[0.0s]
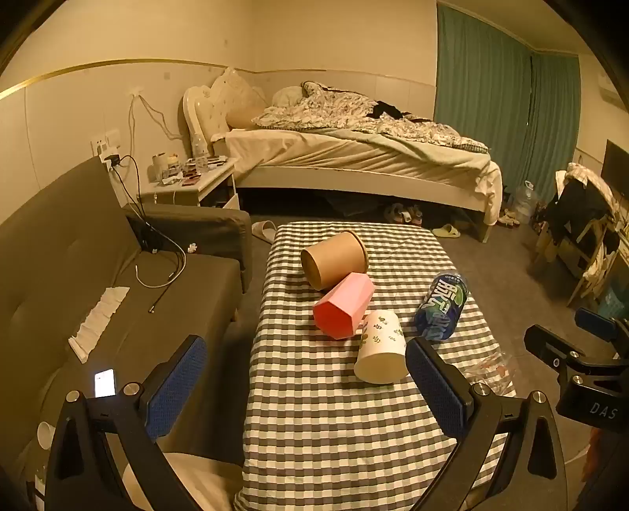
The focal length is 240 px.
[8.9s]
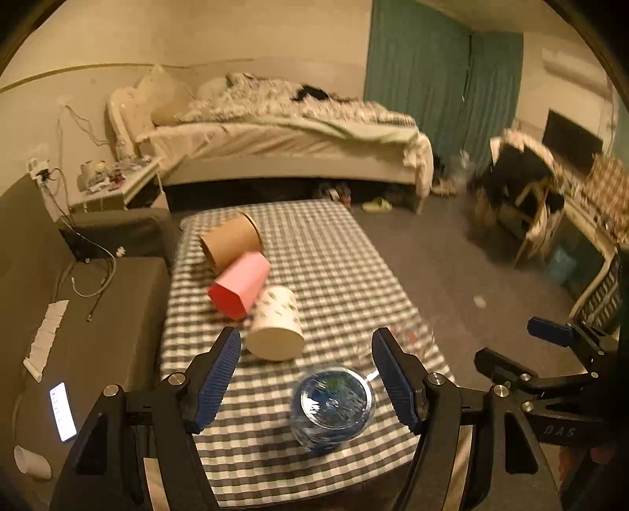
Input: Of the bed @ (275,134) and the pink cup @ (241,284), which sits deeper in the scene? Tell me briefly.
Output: The bed, I'd say.
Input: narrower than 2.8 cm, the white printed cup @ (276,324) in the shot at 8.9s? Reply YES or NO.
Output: NO
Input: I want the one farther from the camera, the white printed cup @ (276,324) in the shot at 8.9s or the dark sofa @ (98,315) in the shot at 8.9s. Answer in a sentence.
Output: I think the dark sofa.
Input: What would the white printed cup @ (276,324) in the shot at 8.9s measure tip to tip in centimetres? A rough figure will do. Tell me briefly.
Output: close to 10 cm
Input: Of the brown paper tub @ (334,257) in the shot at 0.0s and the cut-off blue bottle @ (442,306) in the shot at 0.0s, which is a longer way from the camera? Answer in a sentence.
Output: That's the brown paper tub.
